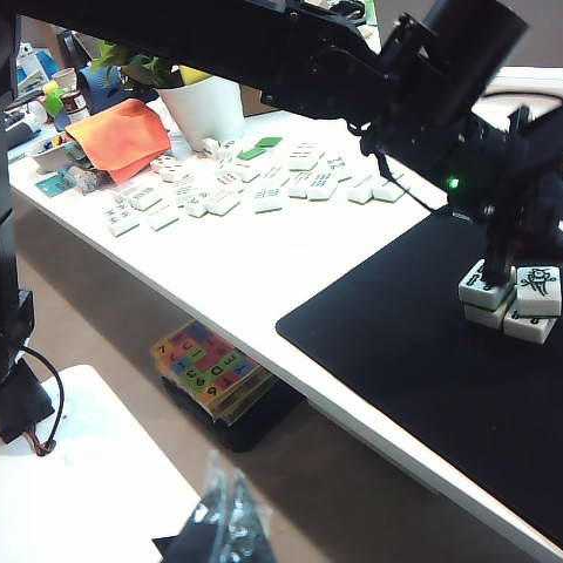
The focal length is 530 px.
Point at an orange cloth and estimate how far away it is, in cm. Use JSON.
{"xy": [124, 134], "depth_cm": 101.5}
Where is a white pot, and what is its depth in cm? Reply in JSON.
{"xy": [210, 112], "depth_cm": 99.0}
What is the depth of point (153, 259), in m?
0.761
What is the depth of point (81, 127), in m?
1.003
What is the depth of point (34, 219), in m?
2.971
